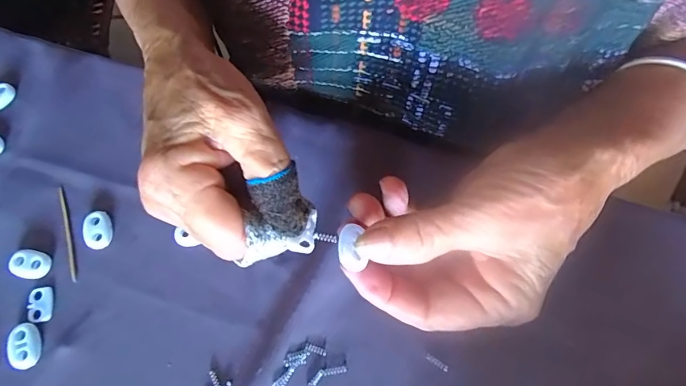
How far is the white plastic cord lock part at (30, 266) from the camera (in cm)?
23.7
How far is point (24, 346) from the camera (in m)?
0.217
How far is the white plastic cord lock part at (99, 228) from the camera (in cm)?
24.4
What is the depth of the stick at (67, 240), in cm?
24.4
